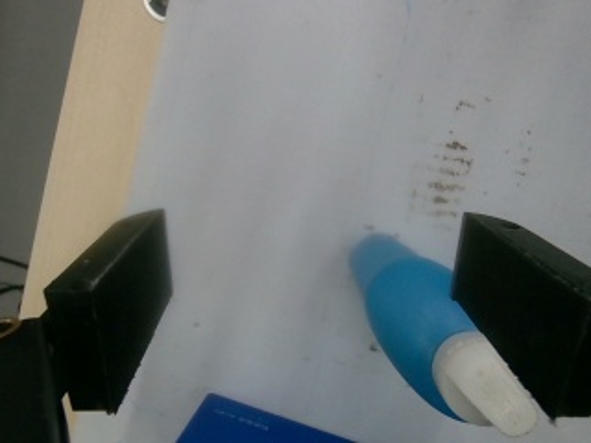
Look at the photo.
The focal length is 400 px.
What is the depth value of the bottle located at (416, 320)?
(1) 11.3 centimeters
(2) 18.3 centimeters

2

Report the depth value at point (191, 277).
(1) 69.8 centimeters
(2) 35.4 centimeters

2

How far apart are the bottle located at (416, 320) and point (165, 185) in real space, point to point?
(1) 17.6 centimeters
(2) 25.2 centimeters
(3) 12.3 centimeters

2

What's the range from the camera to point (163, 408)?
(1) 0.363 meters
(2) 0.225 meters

1

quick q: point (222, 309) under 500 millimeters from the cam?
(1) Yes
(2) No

1

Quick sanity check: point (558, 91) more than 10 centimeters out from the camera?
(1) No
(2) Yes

2

